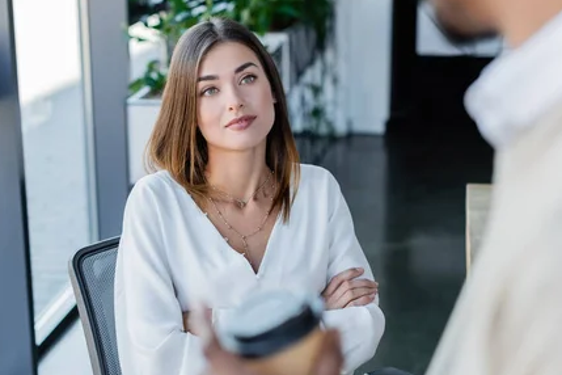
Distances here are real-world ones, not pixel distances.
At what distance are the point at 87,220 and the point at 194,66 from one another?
8.88ft

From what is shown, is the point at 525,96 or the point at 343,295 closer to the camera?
the point at 525,96

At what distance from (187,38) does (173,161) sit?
27 centimetres

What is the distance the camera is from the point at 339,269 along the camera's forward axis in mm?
2090

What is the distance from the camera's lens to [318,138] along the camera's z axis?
23.7ft

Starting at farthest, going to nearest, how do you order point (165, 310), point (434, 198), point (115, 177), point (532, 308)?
1. point (434, 198)
2. point (115, 177)
3. point (165, 310)
4. point (532, 308)

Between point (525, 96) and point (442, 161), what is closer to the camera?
point (525, 96)

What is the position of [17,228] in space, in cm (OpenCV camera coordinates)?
(-87, 14, 336)

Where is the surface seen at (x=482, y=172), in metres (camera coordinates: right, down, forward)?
(1.30, -0.10, 6.51)

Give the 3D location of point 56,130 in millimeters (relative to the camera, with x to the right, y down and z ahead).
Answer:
(-980, -249, 4456)

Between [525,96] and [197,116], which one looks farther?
[197,116]

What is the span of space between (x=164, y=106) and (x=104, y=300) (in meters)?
0.43

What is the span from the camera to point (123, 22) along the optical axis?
4.46 metres

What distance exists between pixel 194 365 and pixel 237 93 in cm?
61

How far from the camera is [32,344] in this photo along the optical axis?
3.49 meters

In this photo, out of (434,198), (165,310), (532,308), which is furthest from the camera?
(434,198)

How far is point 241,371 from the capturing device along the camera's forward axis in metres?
0.62

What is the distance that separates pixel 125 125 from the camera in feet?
14.8

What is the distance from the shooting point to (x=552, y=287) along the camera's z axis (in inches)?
17.5

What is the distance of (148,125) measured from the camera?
442 centimetres

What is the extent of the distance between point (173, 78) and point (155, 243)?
40 cm

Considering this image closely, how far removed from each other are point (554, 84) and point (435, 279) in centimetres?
429

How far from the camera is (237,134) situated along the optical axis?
213cm
